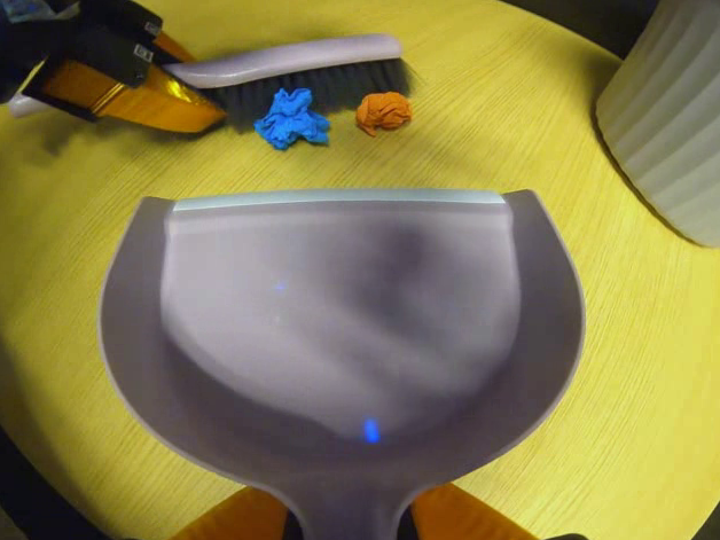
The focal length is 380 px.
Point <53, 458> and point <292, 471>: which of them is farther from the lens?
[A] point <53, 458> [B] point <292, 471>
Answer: A
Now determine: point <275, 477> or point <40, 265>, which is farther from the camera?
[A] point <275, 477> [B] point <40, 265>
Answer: B
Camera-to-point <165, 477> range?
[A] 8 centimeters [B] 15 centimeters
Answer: B
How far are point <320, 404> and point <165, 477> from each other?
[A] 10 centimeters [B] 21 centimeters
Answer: A
